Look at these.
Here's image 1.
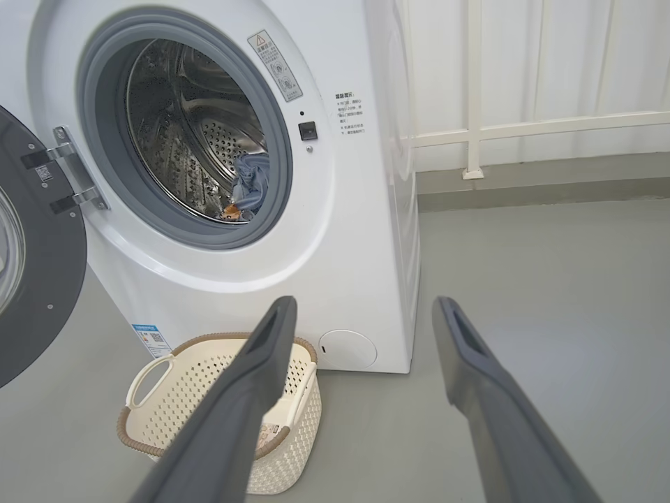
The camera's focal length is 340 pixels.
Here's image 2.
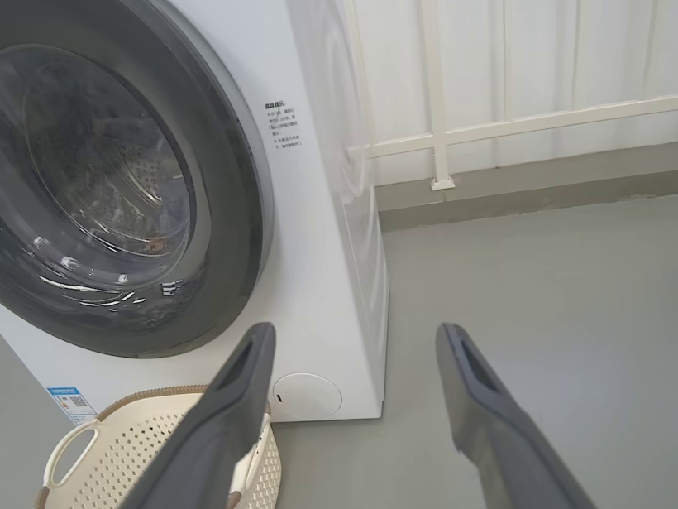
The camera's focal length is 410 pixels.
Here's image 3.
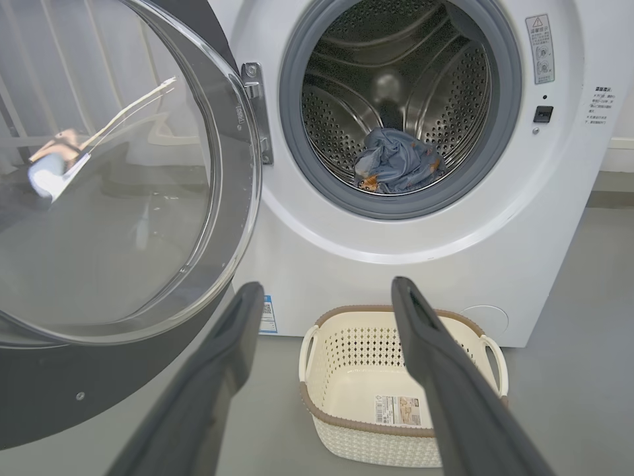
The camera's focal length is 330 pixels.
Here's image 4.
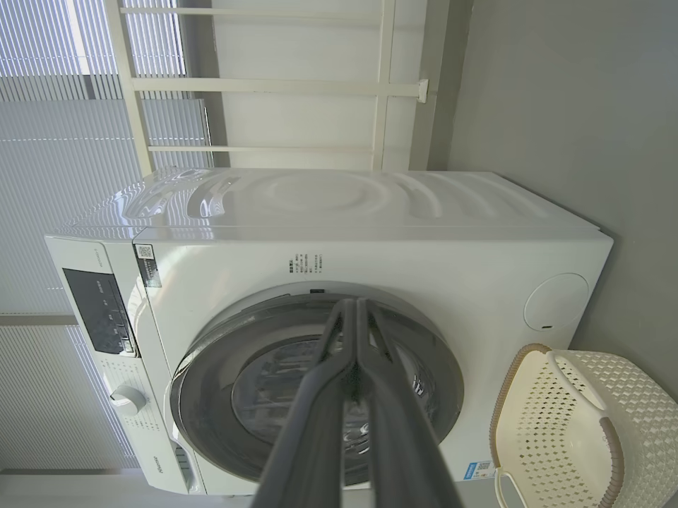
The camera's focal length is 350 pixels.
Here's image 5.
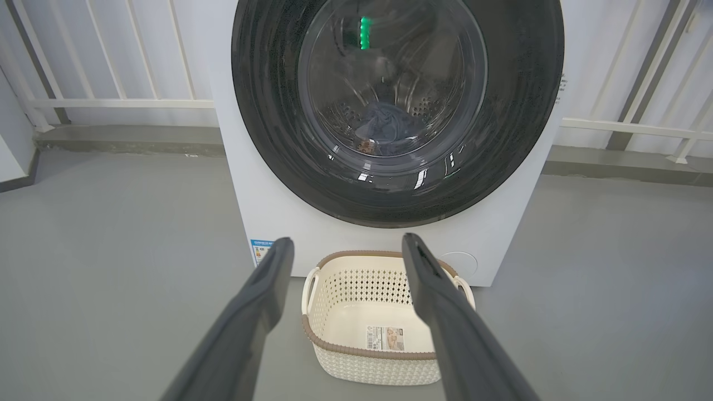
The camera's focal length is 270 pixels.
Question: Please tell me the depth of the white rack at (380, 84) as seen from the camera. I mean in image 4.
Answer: 105.2 cm

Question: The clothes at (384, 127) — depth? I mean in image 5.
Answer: 48.4 cm

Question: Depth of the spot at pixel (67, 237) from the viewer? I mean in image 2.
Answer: 55.0 cm

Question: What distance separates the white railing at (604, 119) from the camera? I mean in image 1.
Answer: 97.4 cm

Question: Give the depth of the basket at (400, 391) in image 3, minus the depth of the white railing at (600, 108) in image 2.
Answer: -52.2 cm

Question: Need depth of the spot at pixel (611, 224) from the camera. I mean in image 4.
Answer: 50.9 cm

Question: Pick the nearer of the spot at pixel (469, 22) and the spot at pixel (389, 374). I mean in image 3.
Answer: the spot at pixel (469, 22)

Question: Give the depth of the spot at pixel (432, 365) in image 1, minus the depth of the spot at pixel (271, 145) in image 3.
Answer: 14.6 cm

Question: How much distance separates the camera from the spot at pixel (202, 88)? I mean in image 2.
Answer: 35.1 cm

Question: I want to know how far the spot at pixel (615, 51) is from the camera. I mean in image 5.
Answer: 106.3 cm

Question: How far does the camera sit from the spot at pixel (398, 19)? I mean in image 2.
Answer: 104.3 cm

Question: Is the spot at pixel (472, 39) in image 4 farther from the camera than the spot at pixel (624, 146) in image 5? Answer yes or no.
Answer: no

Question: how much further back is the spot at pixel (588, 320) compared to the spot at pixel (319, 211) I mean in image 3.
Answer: 14.8 cm

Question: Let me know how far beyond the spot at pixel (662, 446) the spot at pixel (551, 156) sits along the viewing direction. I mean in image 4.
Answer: 31.9 cm

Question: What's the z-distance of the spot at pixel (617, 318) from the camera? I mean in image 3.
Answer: 66.3 cm

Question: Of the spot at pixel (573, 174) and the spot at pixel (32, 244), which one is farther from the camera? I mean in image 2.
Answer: the spot at pixel (573, 174)

